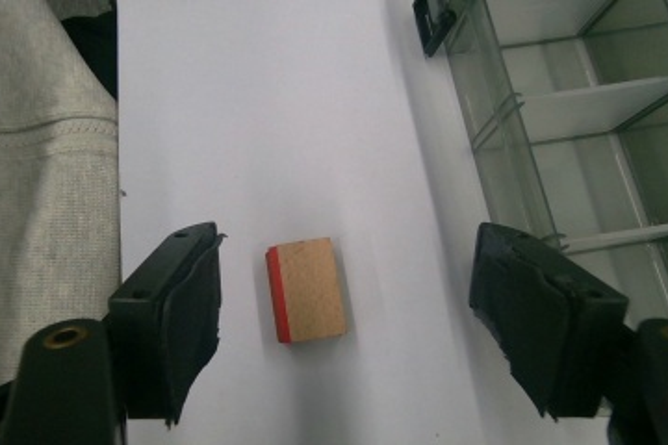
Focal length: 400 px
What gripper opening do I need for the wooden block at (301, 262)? 2.5 centimetres
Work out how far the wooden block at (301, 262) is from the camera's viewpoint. 14.7 centimetres
